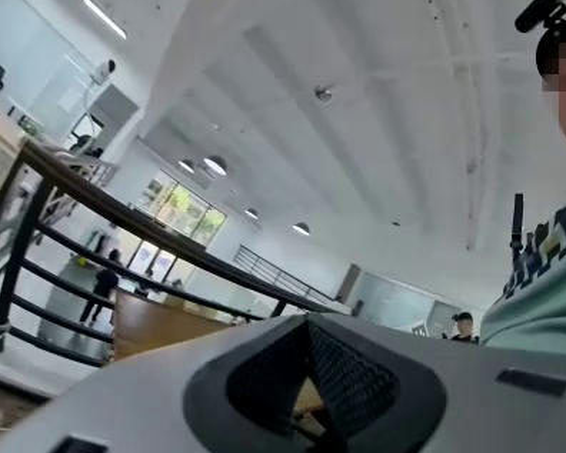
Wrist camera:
<question>Work out how far point 223,120 is from the camera's viewpoint.
1) 17.0 feet
2) 6.9 feet
3) 4.4 feet
4) 10.8 feet</question>
<answer>1</answer>
<question>How far is point 333,213 away from point 223,120?
1) 7.1 feet
2) 14.7 feet</question>
<answer>2</answer>
<question>Determine the distance from point 247,160 to point 420,185.
1) 15.6 feet
2) 31.5 feet</question>
<answer>1</answer>
<question>From the camera's point of view, how much farther is point 420,185 than point 480,163?
1) 7.4 feet
2) 4.6 feet</question>
<answer>2</answer>
